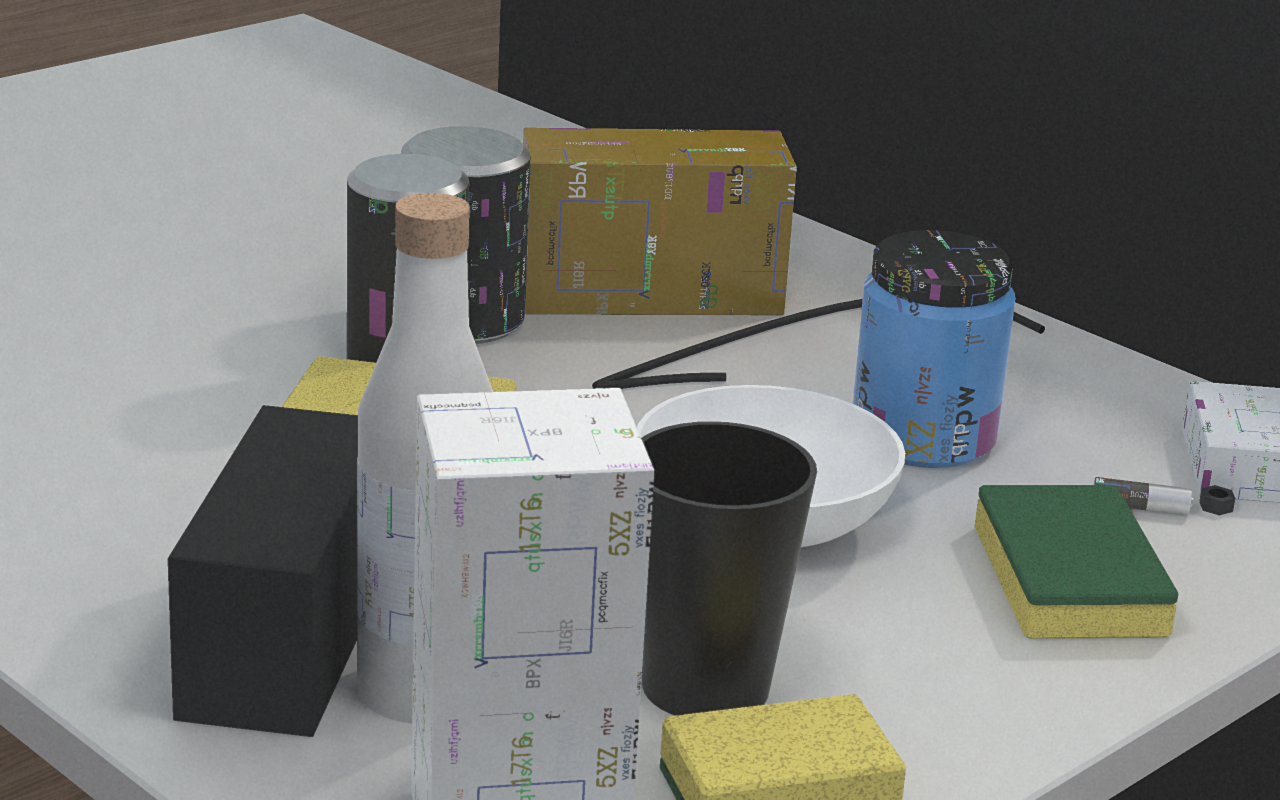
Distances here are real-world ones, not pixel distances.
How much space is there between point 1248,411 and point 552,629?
21.81 inches

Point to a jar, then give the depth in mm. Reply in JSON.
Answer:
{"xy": [936, 343], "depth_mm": 1309}

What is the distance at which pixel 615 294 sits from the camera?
59.09 inches

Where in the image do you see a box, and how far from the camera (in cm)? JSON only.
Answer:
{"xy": [269, 578], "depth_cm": 105.3}

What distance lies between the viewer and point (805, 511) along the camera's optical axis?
1.08m

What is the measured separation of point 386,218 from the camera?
134.1cm

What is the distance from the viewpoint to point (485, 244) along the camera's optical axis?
4.690 feet

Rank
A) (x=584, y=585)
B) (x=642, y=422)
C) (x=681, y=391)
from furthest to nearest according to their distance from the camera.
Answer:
(x=681, y=391)
(x=642, y=422)
(x=584, y=585)

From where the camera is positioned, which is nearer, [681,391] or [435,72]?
[681,391]

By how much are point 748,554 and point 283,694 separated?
208 mm

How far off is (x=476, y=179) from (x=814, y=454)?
0.26m

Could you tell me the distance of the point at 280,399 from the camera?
1381mm

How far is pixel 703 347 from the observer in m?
1.46

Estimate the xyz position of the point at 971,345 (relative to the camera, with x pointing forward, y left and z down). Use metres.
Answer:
(1.312, -0.173, -0.028)

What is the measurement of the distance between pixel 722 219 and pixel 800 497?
44.5 centimetres

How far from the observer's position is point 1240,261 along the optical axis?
1694mm

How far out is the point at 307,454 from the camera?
45.09 inches

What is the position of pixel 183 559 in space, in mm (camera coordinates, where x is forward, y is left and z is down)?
(1055, 192, 67)

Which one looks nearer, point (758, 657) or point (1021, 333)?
point (758, 657)
